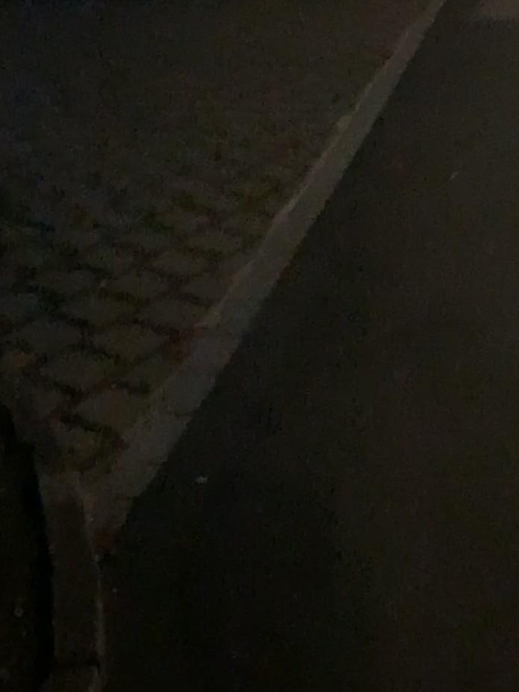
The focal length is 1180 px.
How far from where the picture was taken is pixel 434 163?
4.45 metres

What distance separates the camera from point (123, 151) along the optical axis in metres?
4.60

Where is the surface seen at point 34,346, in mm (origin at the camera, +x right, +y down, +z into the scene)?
(-579, -3, 3114)

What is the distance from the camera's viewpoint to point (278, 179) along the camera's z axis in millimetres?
4329

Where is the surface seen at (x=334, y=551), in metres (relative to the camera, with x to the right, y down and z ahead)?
(0.15, 0.39, 2.34)

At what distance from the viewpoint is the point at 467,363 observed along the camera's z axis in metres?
3.00

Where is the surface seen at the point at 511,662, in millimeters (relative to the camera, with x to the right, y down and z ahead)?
(427, 531, 2052)

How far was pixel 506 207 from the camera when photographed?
3.99 metres

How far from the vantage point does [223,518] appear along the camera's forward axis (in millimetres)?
2461

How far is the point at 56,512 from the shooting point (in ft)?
7.78

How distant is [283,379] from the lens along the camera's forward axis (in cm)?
298

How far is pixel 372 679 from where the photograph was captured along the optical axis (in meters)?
2.03
